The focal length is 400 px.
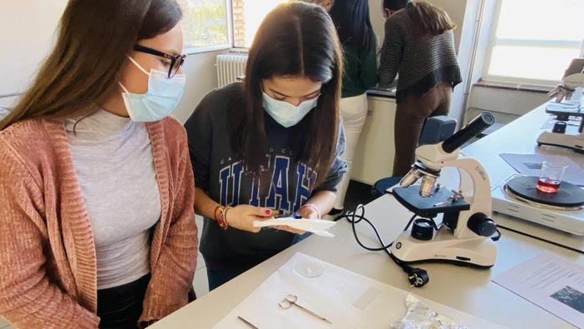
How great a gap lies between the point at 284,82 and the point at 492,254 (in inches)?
26.0

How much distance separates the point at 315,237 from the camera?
3.70 feet

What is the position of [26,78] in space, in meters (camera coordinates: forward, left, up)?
(3.02, 2.12, 0.68)

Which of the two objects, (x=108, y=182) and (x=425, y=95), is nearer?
(x=108, y=182)

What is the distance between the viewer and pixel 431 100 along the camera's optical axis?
2.72 m

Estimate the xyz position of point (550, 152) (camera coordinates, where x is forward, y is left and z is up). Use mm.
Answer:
(1916, -1094, 39)

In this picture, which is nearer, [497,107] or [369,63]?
[369,63]

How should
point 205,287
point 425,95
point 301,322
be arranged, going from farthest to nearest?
point 425,95, point 205,287, point 301,322

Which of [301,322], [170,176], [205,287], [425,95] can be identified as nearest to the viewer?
[301,322]

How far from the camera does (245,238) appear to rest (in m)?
1.20

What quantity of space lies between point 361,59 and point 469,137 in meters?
2.00

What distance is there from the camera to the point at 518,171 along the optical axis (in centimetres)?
166

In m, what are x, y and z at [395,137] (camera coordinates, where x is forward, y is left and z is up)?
(2.94, -0.69, 0.17)

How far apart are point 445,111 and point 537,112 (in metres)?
0.49

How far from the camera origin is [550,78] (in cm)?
326

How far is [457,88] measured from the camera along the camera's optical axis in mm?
3306

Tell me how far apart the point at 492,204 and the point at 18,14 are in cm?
340

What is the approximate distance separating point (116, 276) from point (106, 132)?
1.23ft

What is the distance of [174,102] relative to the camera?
951 mm

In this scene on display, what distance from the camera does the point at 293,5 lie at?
3.52 ft

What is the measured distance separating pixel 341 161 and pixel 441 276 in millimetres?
479

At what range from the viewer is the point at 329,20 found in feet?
3.65

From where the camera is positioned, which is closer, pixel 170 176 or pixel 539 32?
pixel 170 176
